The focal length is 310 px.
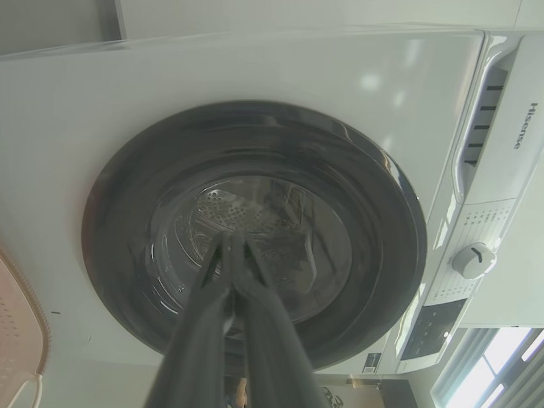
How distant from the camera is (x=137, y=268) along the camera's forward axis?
0.42 metres

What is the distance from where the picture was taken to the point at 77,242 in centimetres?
44.0

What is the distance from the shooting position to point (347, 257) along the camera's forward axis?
44.5 centimetres

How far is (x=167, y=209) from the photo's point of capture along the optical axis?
407mm

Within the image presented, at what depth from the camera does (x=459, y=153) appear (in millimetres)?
401

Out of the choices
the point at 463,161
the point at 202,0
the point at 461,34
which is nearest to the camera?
the point at 461,34

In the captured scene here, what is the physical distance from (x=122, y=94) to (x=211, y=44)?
0.12 metres

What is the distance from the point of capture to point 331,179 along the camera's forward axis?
0.38 m

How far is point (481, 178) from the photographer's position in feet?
1.40

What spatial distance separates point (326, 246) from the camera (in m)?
0.46

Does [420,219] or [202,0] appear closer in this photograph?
[420,219]

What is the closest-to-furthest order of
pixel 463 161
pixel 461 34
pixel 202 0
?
pixel 461 34 < pixel 463 161 < pixel 202 0

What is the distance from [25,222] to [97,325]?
9.37 inches

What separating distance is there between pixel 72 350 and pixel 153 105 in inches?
22.20

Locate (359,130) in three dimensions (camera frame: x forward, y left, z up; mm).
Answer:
(360, -98, 83)

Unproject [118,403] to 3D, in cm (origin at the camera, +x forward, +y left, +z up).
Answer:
(89.2, 48.7, -64.4)

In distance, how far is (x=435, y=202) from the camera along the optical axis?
434mm

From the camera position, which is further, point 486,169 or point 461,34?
point 486,169

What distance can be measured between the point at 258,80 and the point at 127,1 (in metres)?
0.56

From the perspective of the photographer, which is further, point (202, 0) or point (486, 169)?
point (202, 0)

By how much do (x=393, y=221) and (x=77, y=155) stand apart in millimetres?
406

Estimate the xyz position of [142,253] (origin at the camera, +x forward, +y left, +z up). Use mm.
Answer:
(420, 185, -71)

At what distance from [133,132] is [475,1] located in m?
0.75
